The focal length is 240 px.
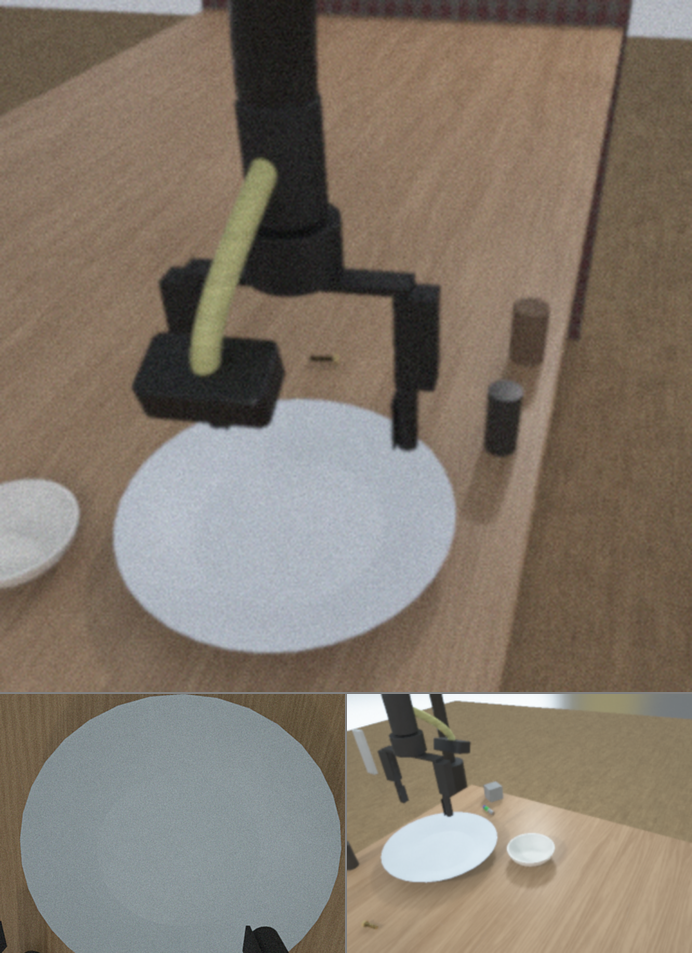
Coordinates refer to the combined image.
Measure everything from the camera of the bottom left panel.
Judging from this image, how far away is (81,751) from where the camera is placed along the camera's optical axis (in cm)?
15.9

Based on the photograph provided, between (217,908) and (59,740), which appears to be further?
(217,908)

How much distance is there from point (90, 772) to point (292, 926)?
197 mm

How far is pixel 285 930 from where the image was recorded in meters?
0.196

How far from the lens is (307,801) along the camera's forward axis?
16.6 centimetres

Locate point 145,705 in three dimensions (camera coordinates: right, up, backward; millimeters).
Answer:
(-17, 72, -147)

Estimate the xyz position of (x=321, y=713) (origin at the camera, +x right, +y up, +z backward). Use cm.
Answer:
(10.4, 7.7, -16.8)

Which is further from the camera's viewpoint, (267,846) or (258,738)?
(267,846)

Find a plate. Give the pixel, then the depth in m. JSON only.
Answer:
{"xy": [179, 830], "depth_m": 0.191}

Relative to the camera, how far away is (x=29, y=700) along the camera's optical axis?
0.559 feet

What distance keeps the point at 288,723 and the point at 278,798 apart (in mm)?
54

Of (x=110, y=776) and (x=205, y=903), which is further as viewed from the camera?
(x=205, y=903)

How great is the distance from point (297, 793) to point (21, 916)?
0.846 ft

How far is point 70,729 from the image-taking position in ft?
0.575

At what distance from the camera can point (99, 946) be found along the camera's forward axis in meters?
0.207

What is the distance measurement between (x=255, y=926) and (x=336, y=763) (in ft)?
0.475

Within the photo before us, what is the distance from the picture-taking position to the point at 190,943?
0.216 m

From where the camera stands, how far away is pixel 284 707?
0.550 feet
